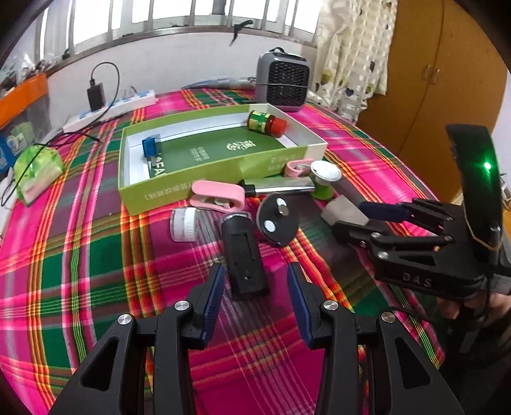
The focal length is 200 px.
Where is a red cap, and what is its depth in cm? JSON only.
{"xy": [277, 128], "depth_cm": 26.9}
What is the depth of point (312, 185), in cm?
20.0
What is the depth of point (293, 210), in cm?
17.5
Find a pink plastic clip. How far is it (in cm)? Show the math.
Location: (226, 198)
Edges: (193, 193), (244, 200)
Size in pixels = √((244 − 193)² + (200 − 193)²) = 51 px
True size ≈ 4.4 cm
Depth = focal length × true size / size in pixels = 200 × 4.4 / 51 = 17.3 cm
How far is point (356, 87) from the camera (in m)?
0.739
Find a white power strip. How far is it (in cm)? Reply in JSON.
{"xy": [146, 98], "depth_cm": 34.6}
